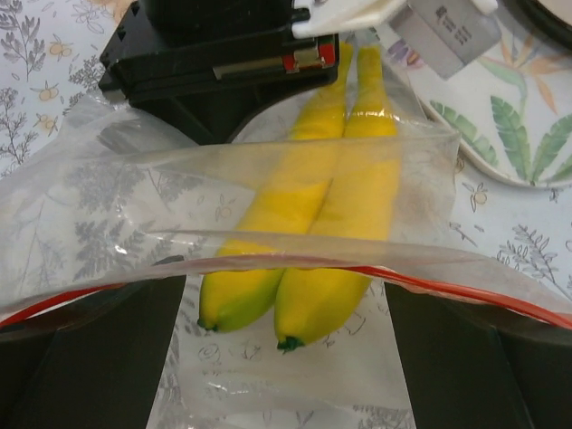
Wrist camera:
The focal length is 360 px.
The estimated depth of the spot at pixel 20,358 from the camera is 2.3in.
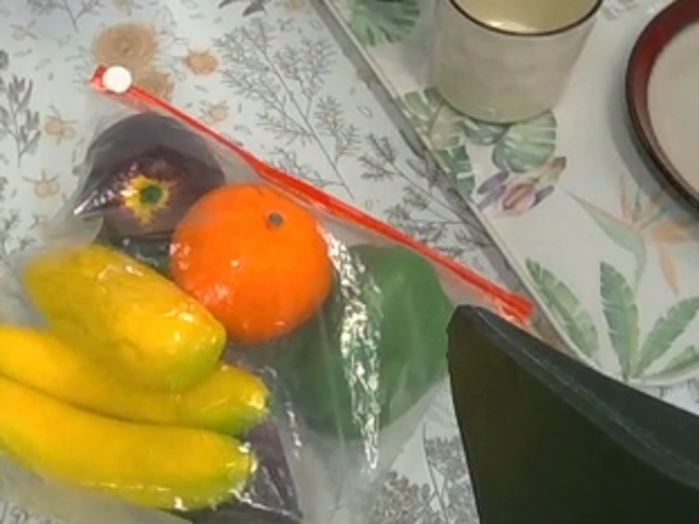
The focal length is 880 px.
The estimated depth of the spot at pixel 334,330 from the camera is 15.8in.
